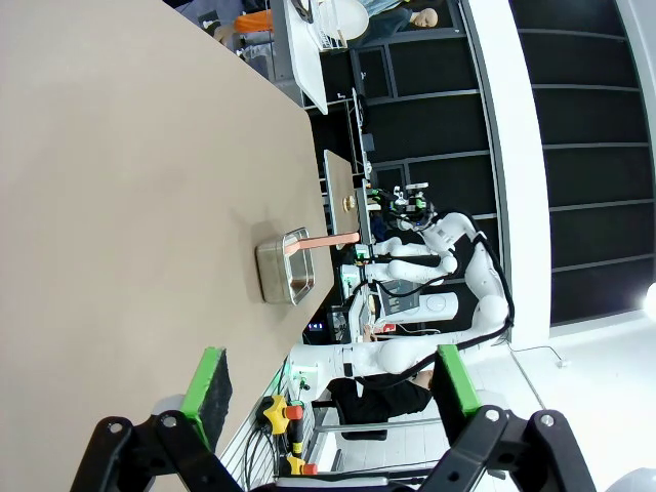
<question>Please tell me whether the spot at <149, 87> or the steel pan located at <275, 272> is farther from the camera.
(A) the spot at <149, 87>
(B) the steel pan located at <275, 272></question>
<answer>B</answer>
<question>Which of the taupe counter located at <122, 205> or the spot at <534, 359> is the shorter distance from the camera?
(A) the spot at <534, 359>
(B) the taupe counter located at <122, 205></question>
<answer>B</answer>
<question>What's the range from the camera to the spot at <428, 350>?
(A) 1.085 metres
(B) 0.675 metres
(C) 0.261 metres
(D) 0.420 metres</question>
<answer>A</answer>
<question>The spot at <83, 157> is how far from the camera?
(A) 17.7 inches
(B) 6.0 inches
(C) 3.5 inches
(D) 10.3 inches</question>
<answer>D</answer>
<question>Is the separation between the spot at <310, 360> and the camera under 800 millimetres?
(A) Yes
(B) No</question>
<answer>B</answer>
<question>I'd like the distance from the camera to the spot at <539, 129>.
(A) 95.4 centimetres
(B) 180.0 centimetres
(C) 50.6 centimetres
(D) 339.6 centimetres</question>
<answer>D</answer>
